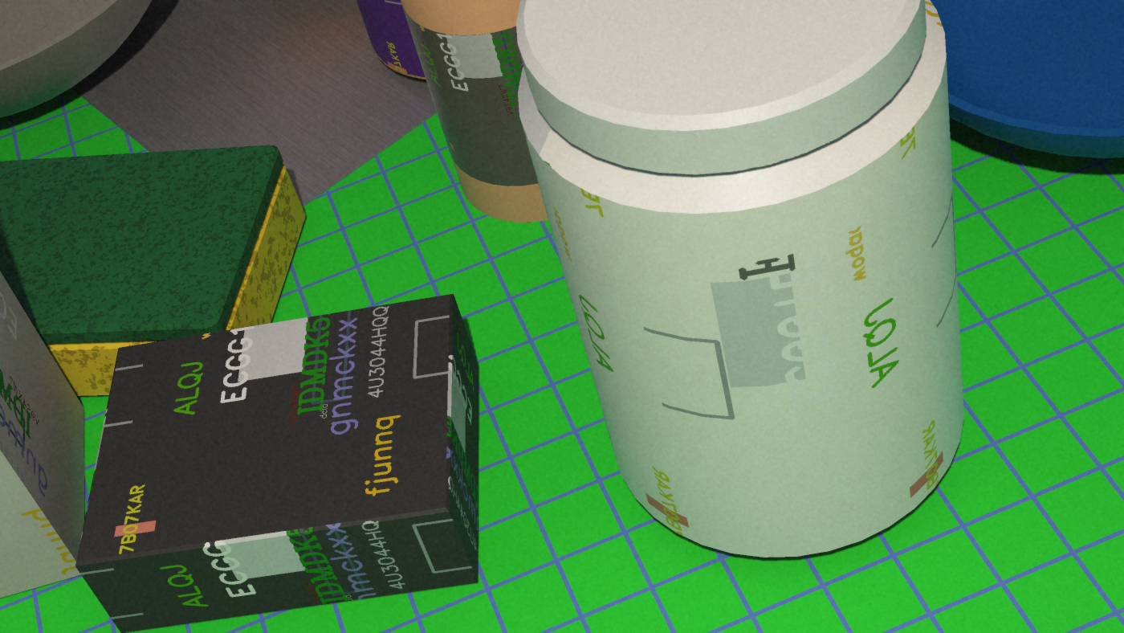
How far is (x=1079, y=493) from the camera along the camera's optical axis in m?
0.420

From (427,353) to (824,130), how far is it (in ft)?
0.503

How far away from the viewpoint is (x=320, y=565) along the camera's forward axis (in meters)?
0.429

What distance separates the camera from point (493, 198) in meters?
0.520

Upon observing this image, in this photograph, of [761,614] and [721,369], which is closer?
[721,369]

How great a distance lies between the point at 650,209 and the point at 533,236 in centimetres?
18.1

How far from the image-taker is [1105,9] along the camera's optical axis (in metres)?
0.531

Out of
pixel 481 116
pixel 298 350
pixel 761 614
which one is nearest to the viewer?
pixel 761 614

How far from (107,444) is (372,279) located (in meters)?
0.102

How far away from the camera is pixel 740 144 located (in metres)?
0.328

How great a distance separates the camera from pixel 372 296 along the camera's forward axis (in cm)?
51.5

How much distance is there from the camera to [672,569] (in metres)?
0.429

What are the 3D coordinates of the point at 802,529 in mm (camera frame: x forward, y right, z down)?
(409, 56, 50)

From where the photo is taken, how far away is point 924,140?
348mm

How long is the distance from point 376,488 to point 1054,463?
16.5cm

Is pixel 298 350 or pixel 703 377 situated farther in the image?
pixel 298 350

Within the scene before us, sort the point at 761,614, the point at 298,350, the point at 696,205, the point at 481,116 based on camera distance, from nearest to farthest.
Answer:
the point at 696,205 → the point at 761,614 → the point at 298,350 → the point at 481,116

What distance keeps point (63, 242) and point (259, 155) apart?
62 millimetres

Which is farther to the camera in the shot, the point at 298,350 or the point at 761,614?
the point at 298,350

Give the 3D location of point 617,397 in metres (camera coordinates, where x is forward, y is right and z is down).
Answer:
(0.403, 0.013, 0.019)

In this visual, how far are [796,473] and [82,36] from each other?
0.298 metres

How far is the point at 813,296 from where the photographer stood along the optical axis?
354mm

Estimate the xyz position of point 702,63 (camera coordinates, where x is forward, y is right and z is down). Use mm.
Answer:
(336, 27, -48)
